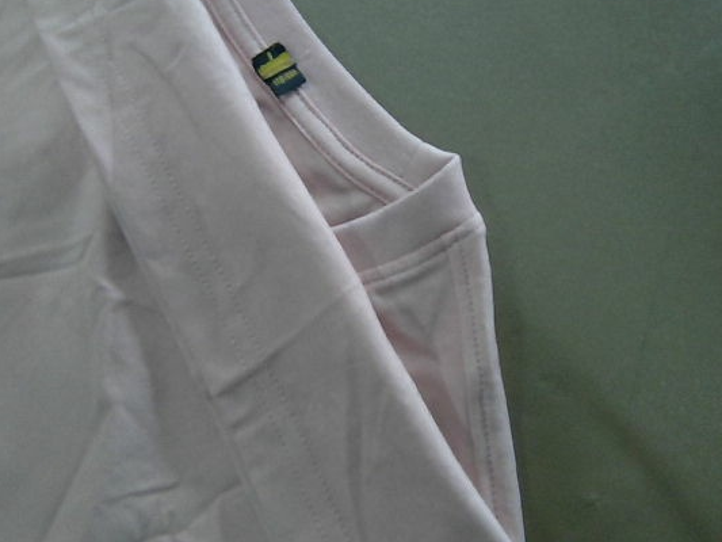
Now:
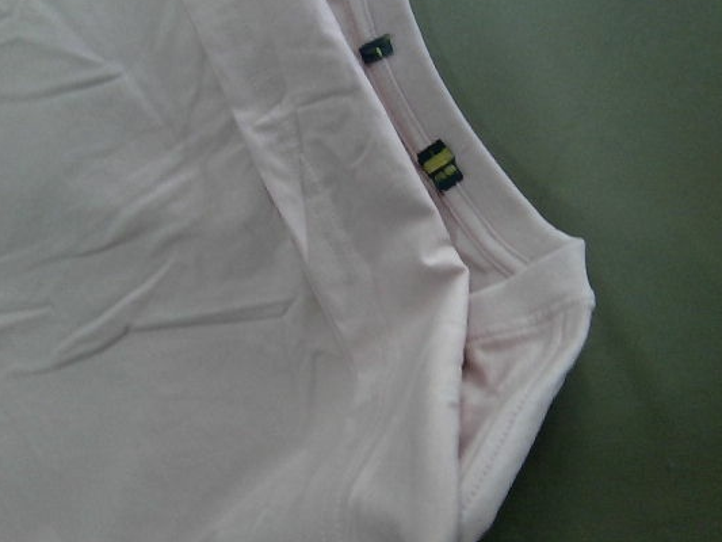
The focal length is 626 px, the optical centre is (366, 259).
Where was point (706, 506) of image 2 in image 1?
out of view
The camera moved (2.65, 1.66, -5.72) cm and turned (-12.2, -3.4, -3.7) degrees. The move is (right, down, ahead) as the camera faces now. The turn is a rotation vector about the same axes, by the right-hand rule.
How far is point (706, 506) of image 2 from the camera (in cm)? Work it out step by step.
Match in image 1: out of view, so can't triangulate
Estimated depth ≈ 23.7 cm
